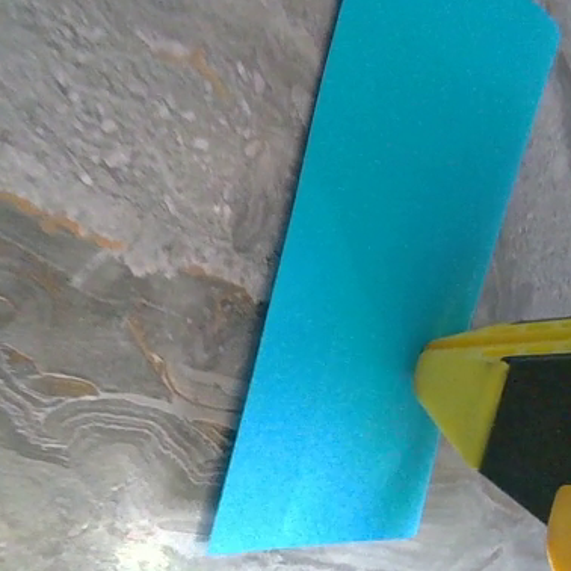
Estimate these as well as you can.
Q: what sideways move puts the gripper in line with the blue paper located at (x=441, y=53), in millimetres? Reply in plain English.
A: 60 millimeters right to line up with the blue paper.
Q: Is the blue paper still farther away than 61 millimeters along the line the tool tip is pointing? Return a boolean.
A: True
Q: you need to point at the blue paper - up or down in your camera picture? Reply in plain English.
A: Go up.
